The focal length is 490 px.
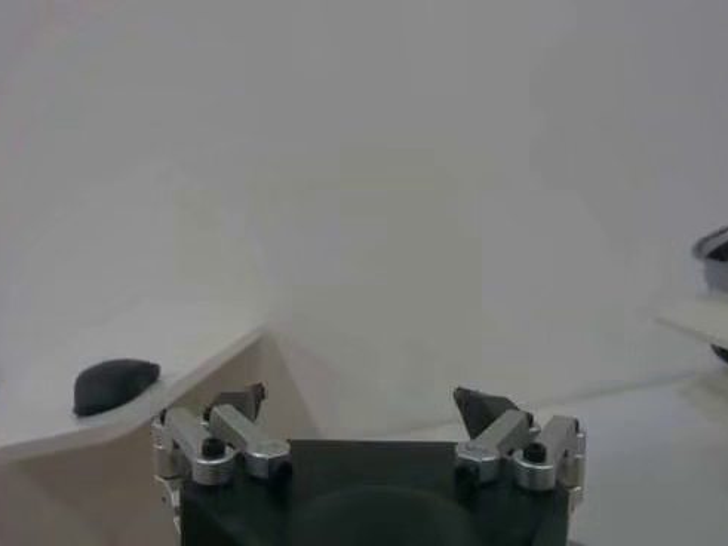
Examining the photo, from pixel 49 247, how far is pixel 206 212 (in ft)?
0.914

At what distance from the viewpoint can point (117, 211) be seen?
2.389 feet

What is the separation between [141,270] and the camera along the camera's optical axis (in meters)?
0.739

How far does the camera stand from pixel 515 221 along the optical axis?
65.4 cm

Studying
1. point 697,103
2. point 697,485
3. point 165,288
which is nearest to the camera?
point 697,485

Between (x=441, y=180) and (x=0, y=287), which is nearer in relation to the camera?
(x=441, y=180)

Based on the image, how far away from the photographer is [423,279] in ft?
2.235

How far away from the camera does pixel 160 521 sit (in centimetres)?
81.6

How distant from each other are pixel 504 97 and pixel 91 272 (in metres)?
0.660

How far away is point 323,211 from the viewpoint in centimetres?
68.5

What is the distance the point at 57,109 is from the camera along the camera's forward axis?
713mm

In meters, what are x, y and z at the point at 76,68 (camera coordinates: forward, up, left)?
(0.697, 0.299, 0.423)

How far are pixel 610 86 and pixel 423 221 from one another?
0.916 ft

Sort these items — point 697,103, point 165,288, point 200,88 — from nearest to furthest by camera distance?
point 697,103 < point 200,88 < point 165,288

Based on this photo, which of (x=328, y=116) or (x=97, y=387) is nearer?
(x=97, y=387)

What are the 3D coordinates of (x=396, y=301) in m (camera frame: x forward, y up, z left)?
(0.691, -0.041, -0.045)

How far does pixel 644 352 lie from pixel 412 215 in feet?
1.158

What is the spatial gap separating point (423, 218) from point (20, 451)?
0.516 metres

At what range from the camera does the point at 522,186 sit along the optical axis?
25.46 inches

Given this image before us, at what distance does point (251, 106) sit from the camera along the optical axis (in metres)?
0.675

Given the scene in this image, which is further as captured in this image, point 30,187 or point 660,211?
point 30,187

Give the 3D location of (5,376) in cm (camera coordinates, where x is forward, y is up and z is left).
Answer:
(80.3, -17.7, 61.9)

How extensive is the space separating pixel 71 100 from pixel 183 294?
0.332 m
